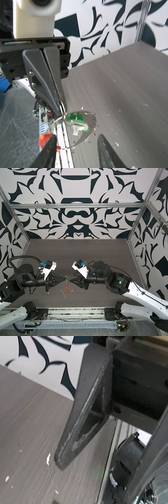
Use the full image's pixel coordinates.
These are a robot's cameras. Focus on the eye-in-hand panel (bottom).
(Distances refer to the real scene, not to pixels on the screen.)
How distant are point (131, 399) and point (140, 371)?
0.113 feet

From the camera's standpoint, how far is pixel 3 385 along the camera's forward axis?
2.284ft

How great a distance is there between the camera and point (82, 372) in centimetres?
13.9

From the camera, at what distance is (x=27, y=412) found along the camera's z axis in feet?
2.103

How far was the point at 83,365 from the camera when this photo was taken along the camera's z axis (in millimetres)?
141

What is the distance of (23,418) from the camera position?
2.026ft

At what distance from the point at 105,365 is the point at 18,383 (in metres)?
0.646

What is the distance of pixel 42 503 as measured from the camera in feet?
1.481

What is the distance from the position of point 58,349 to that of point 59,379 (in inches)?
4.31

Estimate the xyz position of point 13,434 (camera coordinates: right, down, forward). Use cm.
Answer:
(-18.8, 3.5, 56.5)

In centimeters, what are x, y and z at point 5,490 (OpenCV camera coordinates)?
(-16.7, 14.1, 44.6)

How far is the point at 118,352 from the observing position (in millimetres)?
142

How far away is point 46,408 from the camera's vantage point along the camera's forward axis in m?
0.686

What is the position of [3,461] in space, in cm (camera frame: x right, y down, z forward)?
(-18.9, 9.2, 49.4)

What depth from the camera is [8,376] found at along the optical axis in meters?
0.743
